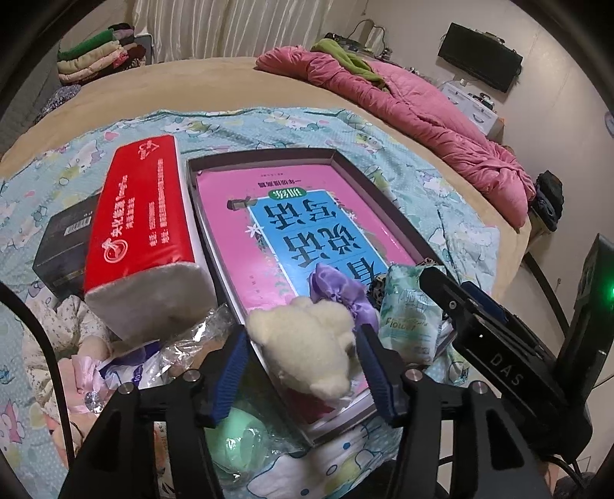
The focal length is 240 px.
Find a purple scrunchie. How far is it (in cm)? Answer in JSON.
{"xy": [338, 288], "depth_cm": 14.7}
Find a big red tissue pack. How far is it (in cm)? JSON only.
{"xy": [141, 214], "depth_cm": 11.5}
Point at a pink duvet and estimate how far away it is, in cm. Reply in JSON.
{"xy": [403, 103], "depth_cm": 67.1}
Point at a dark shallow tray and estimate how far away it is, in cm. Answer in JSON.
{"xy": [265, 155], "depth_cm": 28.9}
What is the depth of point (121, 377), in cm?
10.3
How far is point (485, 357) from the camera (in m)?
0.086
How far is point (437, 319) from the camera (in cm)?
15.7
